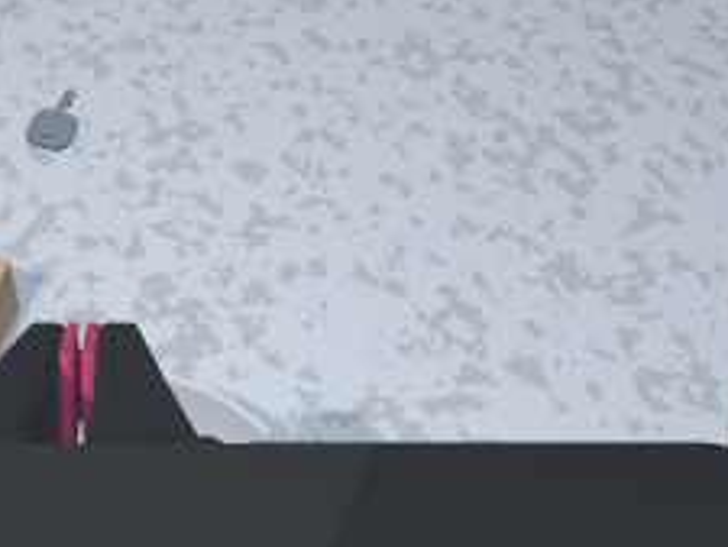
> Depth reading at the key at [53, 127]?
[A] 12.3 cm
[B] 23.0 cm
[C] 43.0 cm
[C] 43.0 cm
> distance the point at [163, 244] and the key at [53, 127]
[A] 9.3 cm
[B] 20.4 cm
[A] 9.3 cm
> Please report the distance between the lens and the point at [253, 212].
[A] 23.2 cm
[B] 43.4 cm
[B] 43.4 cm
